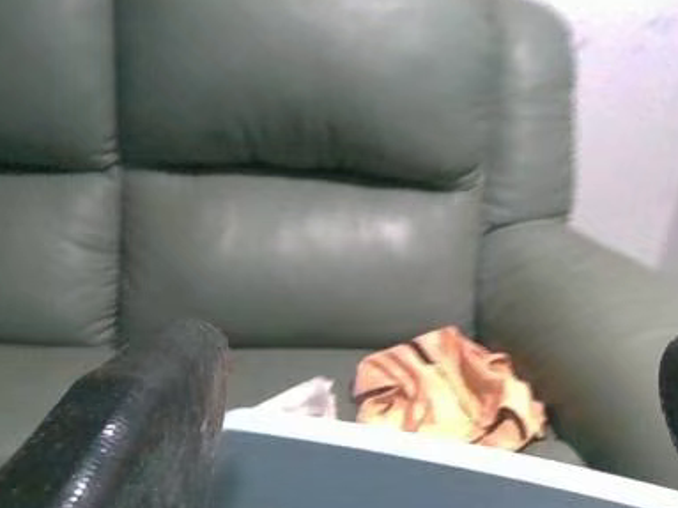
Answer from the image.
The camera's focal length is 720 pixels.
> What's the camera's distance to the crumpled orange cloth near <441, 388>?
About 0.858 meters.
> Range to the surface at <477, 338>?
About 0.994 meters.
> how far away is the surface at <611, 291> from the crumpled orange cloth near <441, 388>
About 0.244 meters.
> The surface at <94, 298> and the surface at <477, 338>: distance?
About 0.518 meters.
